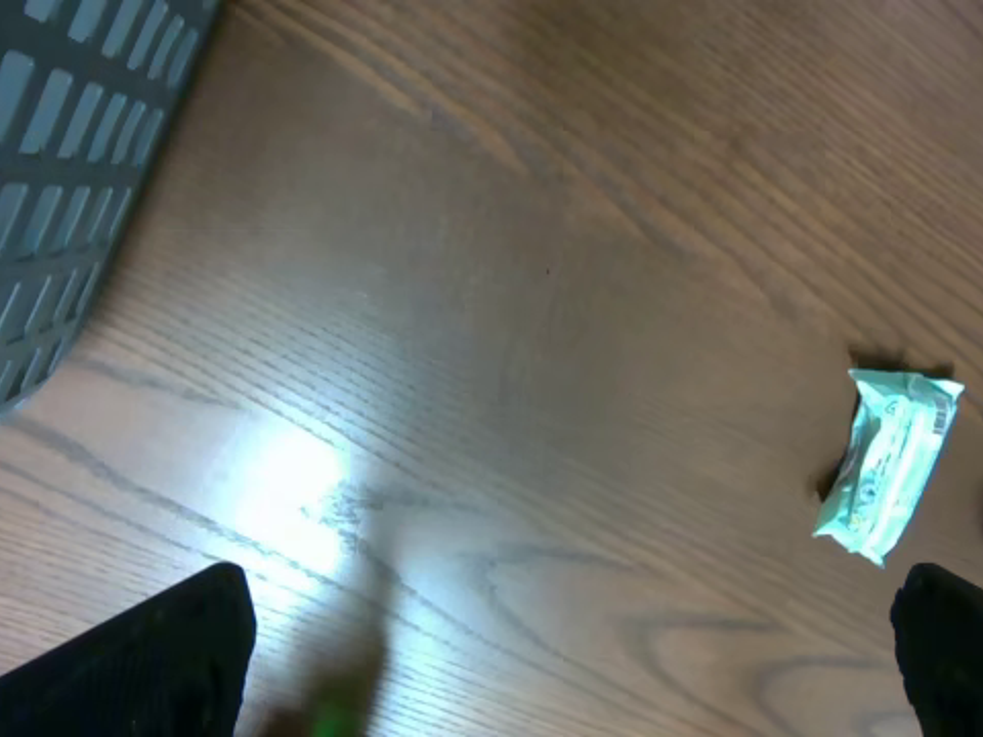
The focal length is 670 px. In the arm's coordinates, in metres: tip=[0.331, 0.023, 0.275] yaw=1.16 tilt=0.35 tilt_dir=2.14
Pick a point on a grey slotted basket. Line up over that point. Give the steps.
Grey slotted basket: at (46, 78)
Going straight down, the gripper lands at: (464, 344)
Offset right in the picture: about -0.126 m
Offset up in the picture: about 0.099 m
Picture right, in the arm's axes = (cos(yaw), sin(yaw)) = (cos(1.16), sin(1.16)) = (0.399, 0.917)
Picture up, in the arm's axes = (-sin(yaw), cos(yaw)) = (-0.917, 0.399)
Move = offset right * picture right + offset up * picture up = -0.126 * (0.399, 0.917) + 0.099 * (-0.917, 0.399) = (-0.141, -0.076) m
New position = tip + move = (0.331, 0.023) + (-0.141, -0.076) = (0.190, -0.053) m
Distance to move = sqrt((-0.141)^2 + (-0.076)^2) = 0.160 m
Already lined up (within 0.02 m)? 0.160 >= 0.02, so no
